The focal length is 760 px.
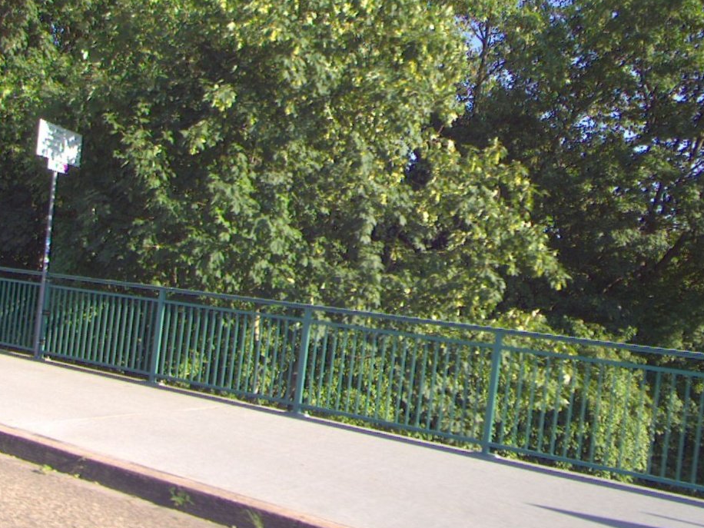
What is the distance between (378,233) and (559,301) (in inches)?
568

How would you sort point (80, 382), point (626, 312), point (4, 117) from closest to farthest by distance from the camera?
point (80, 382) → point (4, 117) → point (626, 312)

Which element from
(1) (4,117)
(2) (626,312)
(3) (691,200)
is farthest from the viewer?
(2) (626,312)

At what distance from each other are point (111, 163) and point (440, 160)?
5.44m

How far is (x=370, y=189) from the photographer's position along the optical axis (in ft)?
34.3

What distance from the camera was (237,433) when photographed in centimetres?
757

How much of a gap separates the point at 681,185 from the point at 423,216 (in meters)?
15.7

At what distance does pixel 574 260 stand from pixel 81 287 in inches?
708

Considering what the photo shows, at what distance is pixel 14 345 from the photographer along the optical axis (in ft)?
47.2

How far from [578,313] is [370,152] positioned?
13442 millimetres

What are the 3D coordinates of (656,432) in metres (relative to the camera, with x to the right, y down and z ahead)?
(7.73, 4.14, 19.47)

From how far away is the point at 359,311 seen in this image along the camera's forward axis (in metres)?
10.3

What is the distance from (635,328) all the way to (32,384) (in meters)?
18.2

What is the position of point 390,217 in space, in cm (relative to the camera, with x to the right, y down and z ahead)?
(60, -71, 1241)

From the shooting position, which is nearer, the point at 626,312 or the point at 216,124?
the point at 216,124

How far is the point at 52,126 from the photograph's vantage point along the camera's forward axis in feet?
42.0

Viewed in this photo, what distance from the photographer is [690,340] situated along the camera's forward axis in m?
22.4

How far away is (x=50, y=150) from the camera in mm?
11418

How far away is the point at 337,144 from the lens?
13.2 meters

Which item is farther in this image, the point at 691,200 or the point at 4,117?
the point at 691,200

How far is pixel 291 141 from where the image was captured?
1056cm

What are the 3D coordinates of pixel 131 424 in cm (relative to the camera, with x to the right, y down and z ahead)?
(-220, 154, 738)

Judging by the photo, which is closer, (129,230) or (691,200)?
(129,230)
